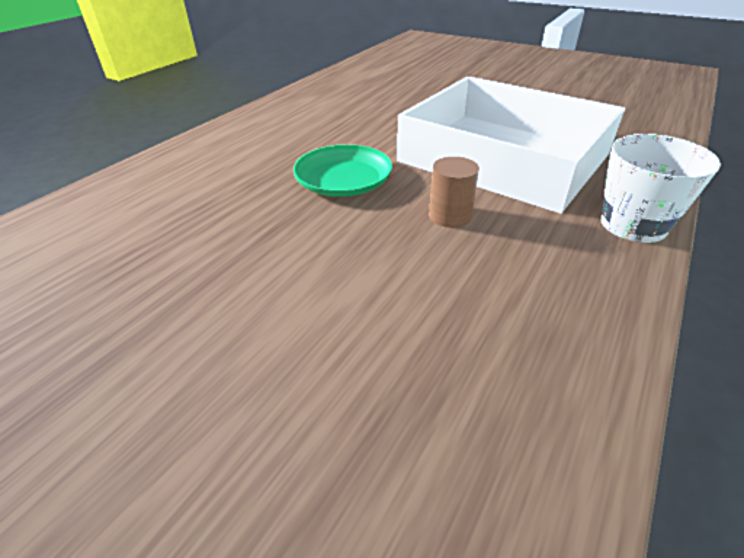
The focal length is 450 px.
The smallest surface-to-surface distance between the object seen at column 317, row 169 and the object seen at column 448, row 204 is 5 centimetres.
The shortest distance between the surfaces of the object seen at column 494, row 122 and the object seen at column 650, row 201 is 2 centimetres.
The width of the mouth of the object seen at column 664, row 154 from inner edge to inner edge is 7 centimetres.
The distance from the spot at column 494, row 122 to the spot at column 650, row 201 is 24 centimetres.
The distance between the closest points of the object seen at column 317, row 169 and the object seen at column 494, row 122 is 2 centimetres.
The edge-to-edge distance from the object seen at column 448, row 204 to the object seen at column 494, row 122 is 4 centimetres.
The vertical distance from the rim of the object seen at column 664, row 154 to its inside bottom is 6 centimetres.
